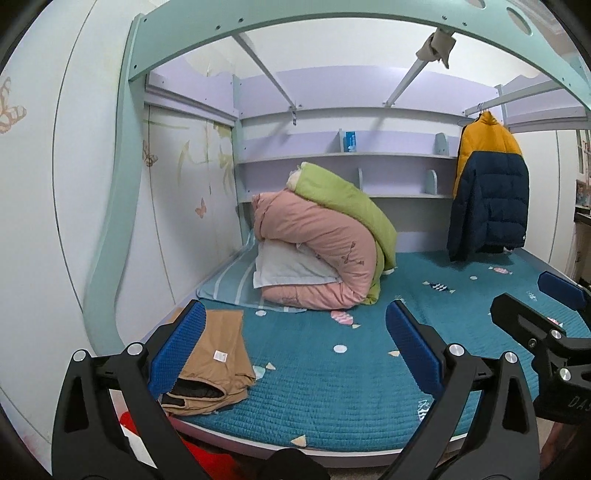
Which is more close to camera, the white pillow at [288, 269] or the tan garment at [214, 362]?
It's the tan garment.
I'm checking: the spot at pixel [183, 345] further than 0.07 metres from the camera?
yes
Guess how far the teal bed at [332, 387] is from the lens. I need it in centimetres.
Maybe 53.7 centimetres.
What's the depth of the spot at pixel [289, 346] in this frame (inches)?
The camera is 28.3 inches from the spot at pixel [289, 346].
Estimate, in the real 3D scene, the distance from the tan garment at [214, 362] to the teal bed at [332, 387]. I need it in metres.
The distance is about 0.330 metres.
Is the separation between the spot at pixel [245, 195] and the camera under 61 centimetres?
no
